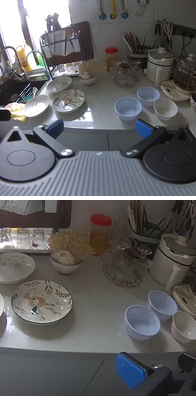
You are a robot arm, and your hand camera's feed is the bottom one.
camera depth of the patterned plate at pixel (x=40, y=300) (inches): 23.0
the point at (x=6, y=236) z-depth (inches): 29.3
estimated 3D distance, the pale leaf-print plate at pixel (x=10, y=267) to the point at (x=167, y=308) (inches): 23.6
